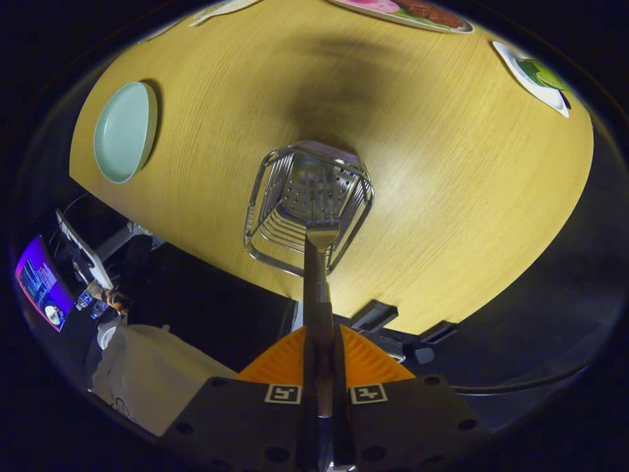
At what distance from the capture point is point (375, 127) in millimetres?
176

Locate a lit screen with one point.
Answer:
(42,282)

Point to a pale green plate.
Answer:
(124, 132)

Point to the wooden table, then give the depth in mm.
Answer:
(458, 195), 195 mm

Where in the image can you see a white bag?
[151,380]

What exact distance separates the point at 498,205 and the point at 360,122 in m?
0.197

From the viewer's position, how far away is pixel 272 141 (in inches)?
8.07

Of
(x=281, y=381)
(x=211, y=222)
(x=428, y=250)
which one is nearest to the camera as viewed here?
(x=281, y=381)

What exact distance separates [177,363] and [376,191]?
378 millimetres

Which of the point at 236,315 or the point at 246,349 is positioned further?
the point at 236,315

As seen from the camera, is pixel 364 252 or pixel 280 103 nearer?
pixel 280 103

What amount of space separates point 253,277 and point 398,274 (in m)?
0.219

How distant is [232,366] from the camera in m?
0.256

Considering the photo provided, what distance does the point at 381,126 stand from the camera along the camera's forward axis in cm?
17.4

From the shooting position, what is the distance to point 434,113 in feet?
0.500

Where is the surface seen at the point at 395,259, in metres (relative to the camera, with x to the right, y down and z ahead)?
(0.101, 0.033, 0.254)

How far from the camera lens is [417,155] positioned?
0.182 meters

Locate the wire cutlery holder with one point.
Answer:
[261, 195]

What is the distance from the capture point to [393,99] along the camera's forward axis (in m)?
0.155

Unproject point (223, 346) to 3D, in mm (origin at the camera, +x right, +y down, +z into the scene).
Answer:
(-150, 202, 282)

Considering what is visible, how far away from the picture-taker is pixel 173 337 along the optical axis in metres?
0.256

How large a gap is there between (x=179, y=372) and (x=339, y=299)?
0.283 m
